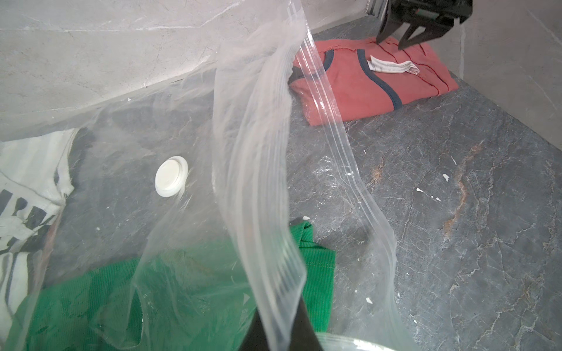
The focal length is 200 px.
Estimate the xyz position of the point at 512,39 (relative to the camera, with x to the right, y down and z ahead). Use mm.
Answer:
(422, -219, 354)

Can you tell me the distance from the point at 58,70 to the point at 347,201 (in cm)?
49.9

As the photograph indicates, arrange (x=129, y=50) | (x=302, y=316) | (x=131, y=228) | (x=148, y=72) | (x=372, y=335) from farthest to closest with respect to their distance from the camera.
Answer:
(x=148, y=72) → (x=129, y=50) → (x=131, y=228) → (x=372, y=335) → (x=302, y=316)

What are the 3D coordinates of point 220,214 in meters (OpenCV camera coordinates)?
(-0.079, 0.056, 0.259)

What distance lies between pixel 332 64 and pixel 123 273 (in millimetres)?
438

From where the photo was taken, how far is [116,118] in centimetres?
34.2

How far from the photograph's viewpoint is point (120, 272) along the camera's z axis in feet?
0.748

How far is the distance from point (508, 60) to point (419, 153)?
0.944 ft

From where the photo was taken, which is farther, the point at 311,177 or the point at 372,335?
the point at 311,177

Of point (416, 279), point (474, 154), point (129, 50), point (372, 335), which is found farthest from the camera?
point (129, 50)

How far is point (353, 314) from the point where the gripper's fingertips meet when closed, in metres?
0.163

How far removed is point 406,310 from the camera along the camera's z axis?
0.206 m

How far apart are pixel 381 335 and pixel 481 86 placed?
505mm

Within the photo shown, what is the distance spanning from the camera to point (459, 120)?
32.3 cm

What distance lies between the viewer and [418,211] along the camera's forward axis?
0.835 ft

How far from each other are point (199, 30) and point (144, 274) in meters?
0.397

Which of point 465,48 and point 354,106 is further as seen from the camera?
point 465,48

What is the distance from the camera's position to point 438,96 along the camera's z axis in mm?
348

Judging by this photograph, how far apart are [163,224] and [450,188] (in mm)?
386

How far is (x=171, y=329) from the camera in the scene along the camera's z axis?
202 mm

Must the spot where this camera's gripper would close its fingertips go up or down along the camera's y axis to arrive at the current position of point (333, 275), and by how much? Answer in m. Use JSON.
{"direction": "down", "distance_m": 0.061}

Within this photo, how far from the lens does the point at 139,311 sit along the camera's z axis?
0.210 meters

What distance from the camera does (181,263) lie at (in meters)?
0.231

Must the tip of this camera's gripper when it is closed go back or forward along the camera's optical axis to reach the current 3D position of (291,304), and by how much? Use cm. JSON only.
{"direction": "back", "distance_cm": 2.4}

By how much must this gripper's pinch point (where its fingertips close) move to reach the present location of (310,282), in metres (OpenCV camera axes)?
(0.032, 0.066, 0.120)

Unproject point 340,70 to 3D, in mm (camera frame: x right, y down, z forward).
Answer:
(113, -172, 369)

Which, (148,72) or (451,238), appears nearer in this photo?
(451,238)
